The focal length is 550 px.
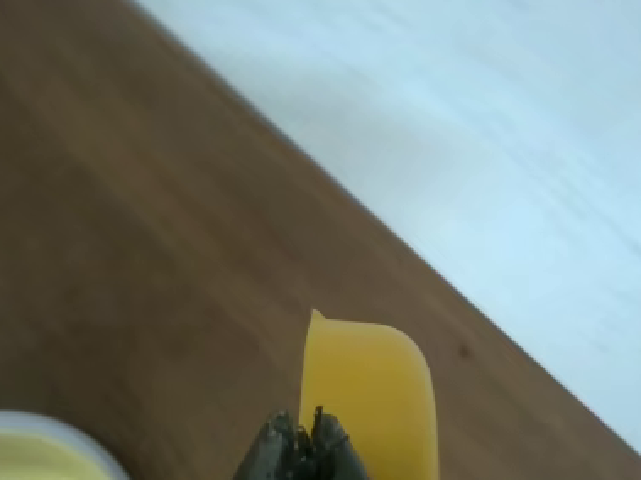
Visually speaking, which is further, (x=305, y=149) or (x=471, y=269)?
(x=305, y=149)

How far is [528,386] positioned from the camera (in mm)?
390

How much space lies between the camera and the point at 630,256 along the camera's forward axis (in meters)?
0.317

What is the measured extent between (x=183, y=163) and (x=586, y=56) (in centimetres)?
27.6

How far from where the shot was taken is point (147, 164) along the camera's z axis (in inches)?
15.87

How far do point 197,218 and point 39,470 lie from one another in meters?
0.204

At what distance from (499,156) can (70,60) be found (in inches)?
13.51

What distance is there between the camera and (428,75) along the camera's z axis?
344 mm

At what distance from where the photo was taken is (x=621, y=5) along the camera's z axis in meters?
0.258

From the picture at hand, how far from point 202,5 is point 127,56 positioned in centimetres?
7.7

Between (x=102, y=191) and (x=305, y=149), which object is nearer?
(x=102, y=191)

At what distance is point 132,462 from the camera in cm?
28.9

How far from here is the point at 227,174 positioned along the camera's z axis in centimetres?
42.0

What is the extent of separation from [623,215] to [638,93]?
0.227 feet

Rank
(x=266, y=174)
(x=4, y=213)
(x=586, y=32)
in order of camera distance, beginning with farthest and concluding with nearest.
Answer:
1. (x=266, y=174)
2. (x=4, y=213)
3. (x=586, y=32)

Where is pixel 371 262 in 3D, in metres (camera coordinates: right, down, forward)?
(0.037, 0.017, 0.412)

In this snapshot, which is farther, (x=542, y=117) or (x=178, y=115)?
(x=178, y=115)

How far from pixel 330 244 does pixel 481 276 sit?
111 millimetres

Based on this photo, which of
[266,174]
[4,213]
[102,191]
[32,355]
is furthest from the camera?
[266,174]

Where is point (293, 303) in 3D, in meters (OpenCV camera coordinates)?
(-0.019, 0.043, 0.373)

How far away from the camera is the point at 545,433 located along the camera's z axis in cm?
37.3

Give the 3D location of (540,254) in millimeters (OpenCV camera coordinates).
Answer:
(141, 9, 356)

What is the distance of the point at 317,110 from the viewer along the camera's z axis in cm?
42.3
